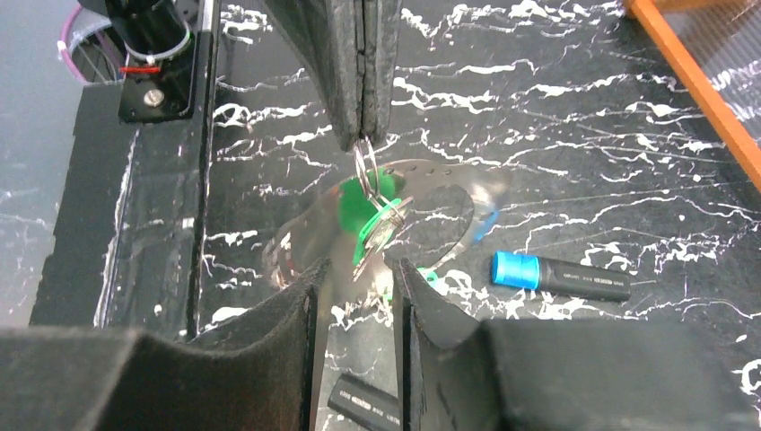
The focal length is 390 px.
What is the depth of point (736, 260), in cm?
31.8
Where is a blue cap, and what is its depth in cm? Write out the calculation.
Location: (516, 269)
Edges: (492, 266), (538, 273)
Span in pixels = √((538 - 492)² + (273 - 266)²) = 47 px
Real span ≈ 3.5 cm
Depth = focal length · real span / span in pixels = 390 · 3.5 / 47 = 29.0 cm
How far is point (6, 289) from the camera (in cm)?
30.7
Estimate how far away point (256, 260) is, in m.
0.32
